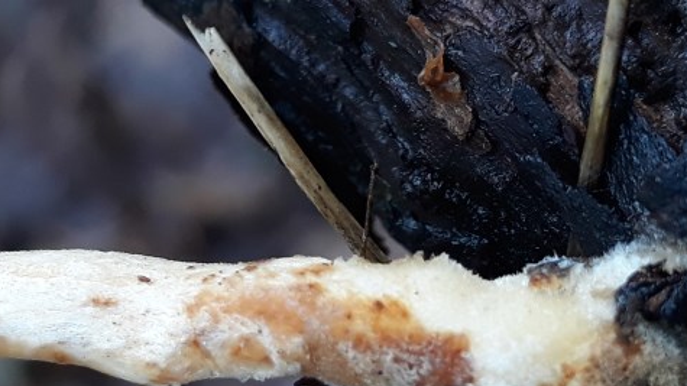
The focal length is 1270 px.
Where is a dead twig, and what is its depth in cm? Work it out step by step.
Location: (282, 142)
Endpoints: (187, 18), (375, 260)
Apparent size = √((375 − 187)² + (260 − 18)²) = 306 px
Physical size ≈ 2.3 cm
Distance = focal length × physical size / apparent size = 1270 × 2.3 / 306 = 9.5 cm
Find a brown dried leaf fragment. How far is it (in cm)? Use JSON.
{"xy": [441, 83], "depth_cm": 8.2}
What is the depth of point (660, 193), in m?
0.073
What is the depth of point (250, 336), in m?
0.076
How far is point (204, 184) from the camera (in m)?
0.115
